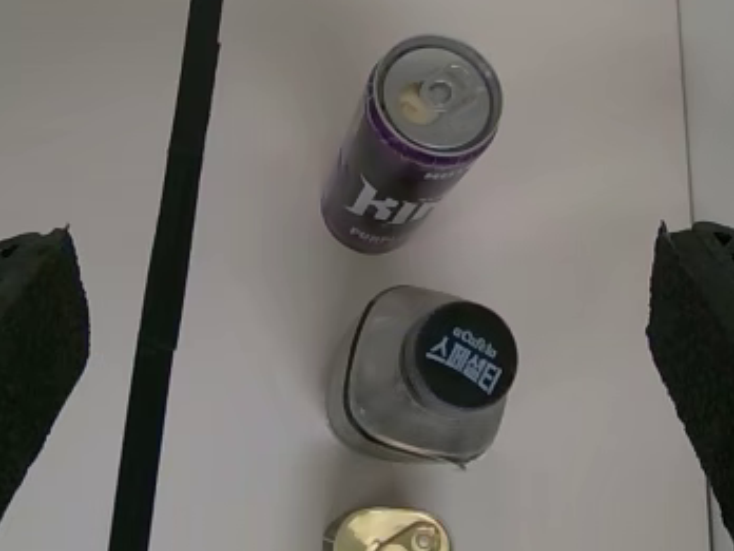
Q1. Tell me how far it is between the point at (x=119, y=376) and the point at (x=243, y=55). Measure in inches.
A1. 7.6

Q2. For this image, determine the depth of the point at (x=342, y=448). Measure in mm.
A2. 444

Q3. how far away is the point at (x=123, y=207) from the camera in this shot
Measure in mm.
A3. 451

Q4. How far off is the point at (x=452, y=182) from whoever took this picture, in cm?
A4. 36.0

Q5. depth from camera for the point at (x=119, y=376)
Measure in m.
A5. 0.432

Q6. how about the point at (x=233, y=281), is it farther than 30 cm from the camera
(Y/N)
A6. Y.

